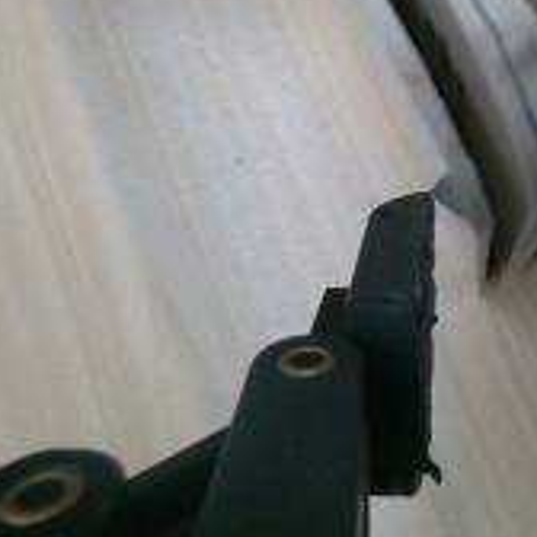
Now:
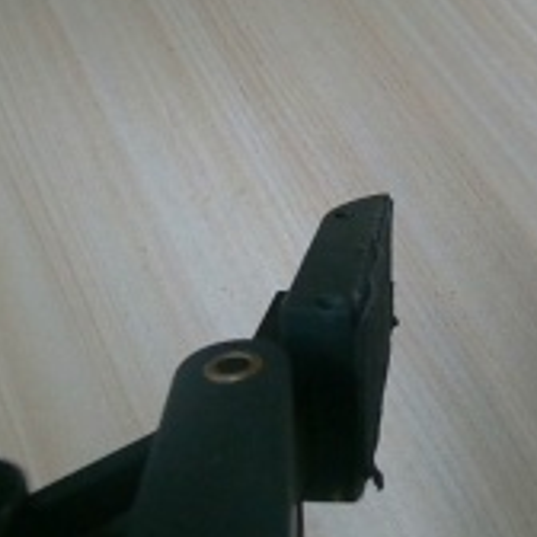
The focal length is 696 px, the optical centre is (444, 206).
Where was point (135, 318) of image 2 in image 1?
[186, 110]
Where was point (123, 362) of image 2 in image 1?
[169, 153]
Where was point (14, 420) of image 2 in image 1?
[49, 194]
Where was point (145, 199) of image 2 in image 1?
out of view
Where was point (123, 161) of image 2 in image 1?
out of view
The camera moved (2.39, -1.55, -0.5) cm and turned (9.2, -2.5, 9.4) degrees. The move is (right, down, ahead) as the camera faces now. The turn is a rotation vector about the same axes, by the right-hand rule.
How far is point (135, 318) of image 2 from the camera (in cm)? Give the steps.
Match in image 1: (186, 110)
Lens distortion: small
Without the rotation = (186, 110) rotated by (-9.2, 2.5, -9.4) degrees = (218, 263)
Disparity in x = 218 - 135 = 83 px
Pixels from centre = 218 - 444 = -226 px
Depth = (focal length × move right - pixels from centre × move ahead) / disparity = (696 × 2.39 - (-226) × (-0.5)) / 83 = (1663.44 - 113) / 83 = 1550.44 / 83 = 18.7 cm
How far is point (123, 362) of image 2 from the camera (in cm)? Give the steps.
Match in image 1: (169, 153)
Lens distortion: small
Without the rotation = (169, 153) rotated by (-9.2, 2.5, -9.4) degrees = (206, 307)
Disparity in x = 206 - 123 = 83 px
Pixels from centre = 206 - 444 = -238 px
Depth = (focal length × move right - pixels from centre × move ahead) / disparity = (696 × 2.39 - (-238) × (-0.5)) / 83 = (1663.44 - 119) / 83 = 1544.44 / 83 = 18.6 cm
